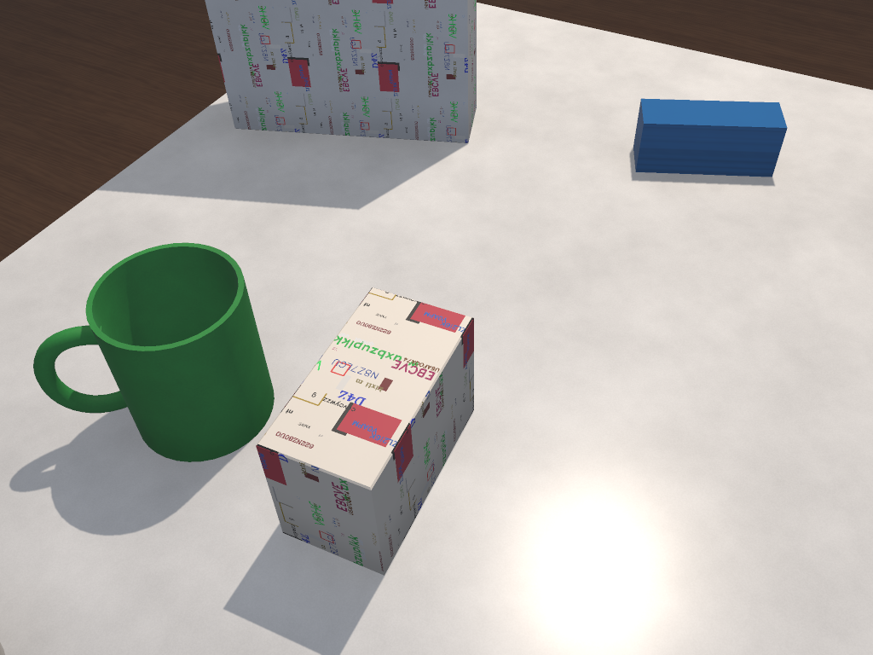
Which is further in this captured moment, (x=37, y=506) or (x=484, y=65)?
(x=484, y=65)

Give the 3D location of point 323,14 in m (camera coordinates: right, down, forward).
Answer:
(-0.080, -0.222, 0.603)

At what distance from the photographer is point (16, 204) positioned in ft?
5.79

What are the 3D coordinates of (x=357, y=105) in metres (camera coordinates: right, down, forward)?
(-0.060, -0.170, 0.652)

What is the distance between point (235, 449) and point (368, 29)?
319 mm

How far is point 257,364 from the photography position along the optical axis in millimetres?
453

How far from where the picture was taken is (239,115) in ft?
2.22

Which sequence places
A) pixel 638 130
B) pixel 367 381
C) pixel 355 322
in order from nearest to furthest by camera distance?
pixel 367 381 → pixel 355 322 → pixel 638 130

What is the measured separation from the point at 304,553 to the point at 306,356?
132 mm

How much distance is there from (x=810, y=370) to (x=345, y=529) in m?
0.28

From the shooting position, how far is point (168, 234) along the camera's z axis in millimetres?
596

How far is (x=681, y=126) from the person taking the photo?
1.963 ft

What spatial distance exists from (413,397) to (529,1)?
7.099 feet

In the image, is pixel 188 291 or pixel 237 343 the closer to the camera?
pixel 237 343

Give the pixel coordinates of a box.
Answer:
[372, 428]

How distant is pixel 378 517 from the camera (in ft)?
1.23

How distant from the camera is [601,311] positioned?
0.53 m

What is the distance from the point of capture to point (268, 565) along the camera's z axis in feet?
1.37
